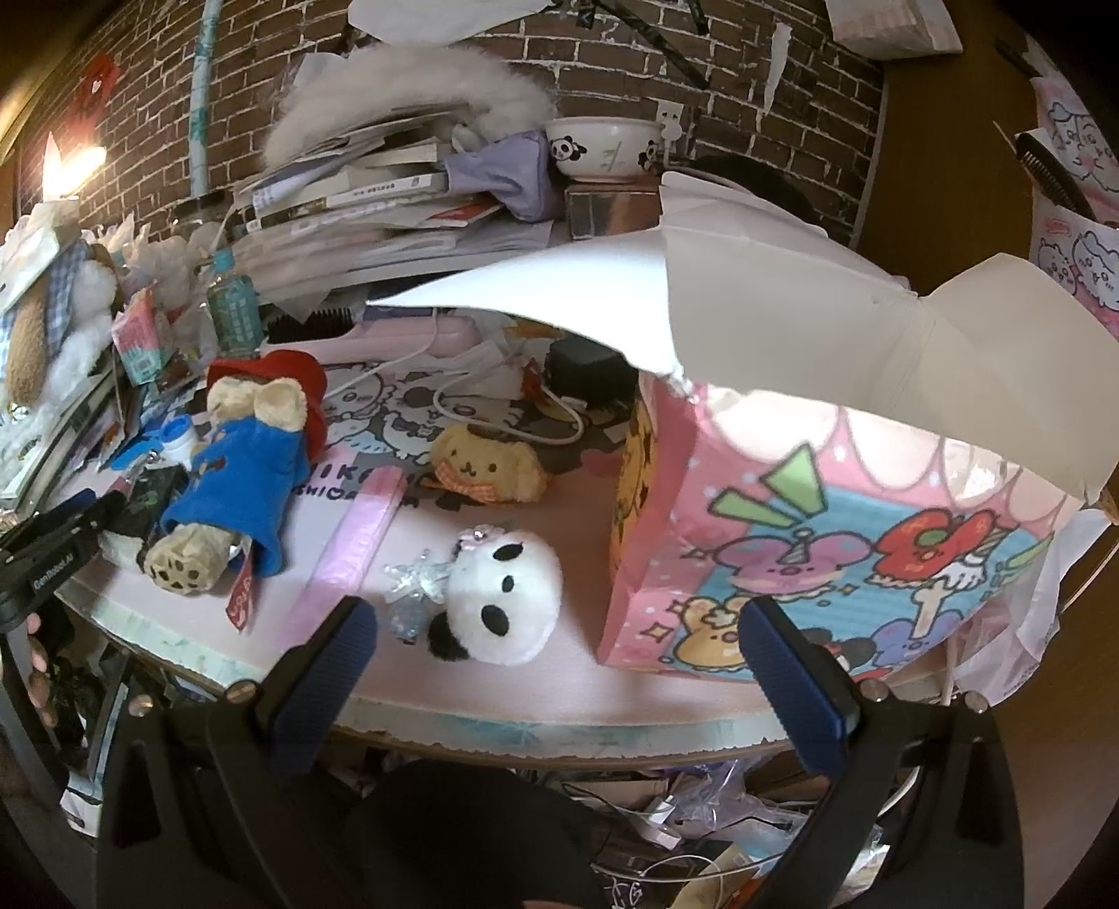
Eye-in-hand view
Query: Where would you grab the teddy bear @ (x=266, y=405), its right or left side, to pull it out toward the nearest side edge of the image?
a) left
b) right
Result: a)
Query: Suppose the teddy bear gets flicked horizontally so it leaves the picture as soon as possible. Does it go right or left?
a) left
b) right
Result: a)
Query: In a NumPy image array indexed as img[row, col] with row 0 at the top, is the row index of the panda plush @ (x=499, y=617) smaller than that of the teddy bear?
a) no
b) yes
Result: a)
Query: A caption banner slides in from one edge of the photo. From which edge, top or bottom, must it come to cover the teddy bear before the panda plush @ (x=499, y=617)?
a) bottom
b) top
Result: b)
